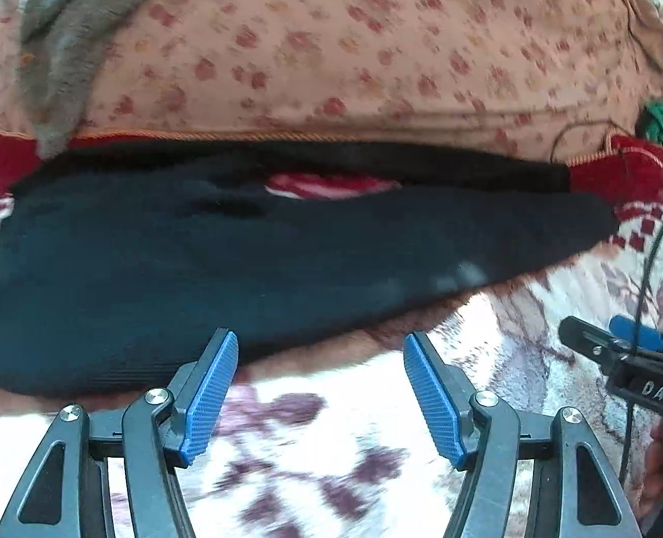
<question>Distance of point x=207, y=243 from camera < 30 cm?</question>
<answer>yep</answer>
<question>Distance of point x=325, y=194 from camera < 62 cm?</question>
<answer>yep</answer>
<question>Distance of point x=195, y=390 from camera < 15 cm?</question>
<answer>yep</answer>
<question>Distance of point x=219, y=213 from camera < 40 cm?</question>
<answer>yep</answer>
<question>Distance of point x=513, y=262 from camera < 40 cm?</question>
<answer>yep</answer>
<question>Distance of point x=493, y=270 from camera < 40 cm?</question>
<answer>yep</answer>
